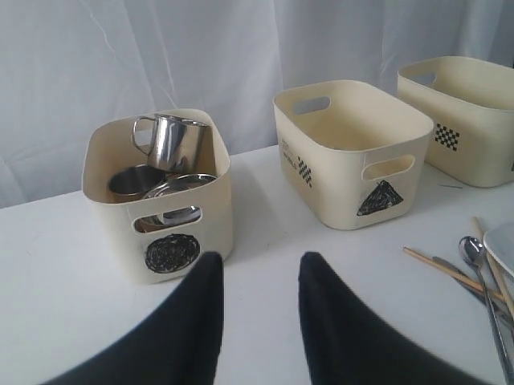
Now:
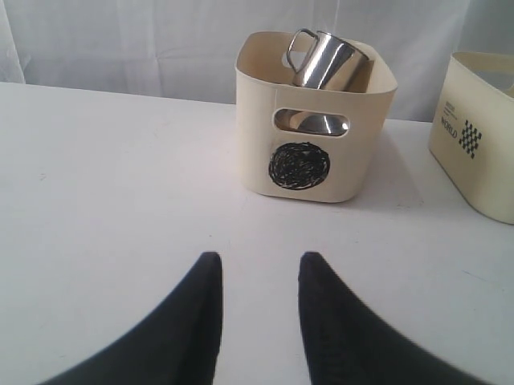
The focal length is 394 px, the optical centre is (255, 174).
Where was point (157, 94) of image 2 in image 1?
[20, 195]
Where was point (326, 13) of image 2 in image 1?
[160, 78]
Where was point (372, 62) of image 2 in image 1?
[210, 127]
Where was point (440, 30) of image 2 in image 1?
[262, 66]
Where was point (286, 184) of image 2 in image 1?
[167, 270]
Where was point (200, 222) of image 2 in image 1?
[98, 339]
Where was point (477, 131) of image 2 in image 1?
[307, 166]
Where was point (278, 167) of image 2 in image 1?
[154, 260]
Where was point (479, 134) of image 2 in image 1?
[309, 169]
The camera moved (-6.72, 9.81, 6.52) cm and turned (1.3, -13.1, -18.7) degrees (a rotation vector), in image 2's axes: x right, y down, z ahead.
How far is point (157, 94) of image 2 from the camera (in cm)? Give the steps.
Same point in image 1: (20, 195)
Lens distortion: small
With the camera's turn undone = (20, 195) rotated by (-1.3, 13.1, 18.7) degrees = (132, 146)
Shift in y = 146 - 94 = 52 px
Pixels from centre = 146 - 174 = -28 px
Depth = (focal length * move down - pixels from centre * move ahead) / shift = (394 * 9.81 - (-28) * 6.52) / 52 = (3865.14 - (-182.56)) / 52 = 4047.7 / 52 = 77.8 cm
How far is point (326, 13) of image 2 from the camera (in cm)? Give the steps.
Same point in image 1: (160, 78)
Lens distortion: small
With the camera's turn undone = (160, 78) rotated by (-1.3, 13.1, 18.7) degrees = (284, 79)
Shift in y = 79 - 13 = 66 px
Pixels from centre = 79 - 174 = -95 px
Depth = (focal length * move down - pixels from centre * move ahead) / shift = (394 * 9.81 - (-95) * 6.52) / 66 = (3865.14 - (-619.4)) / 66 = 4484.54 / 66 = 67.9 cm
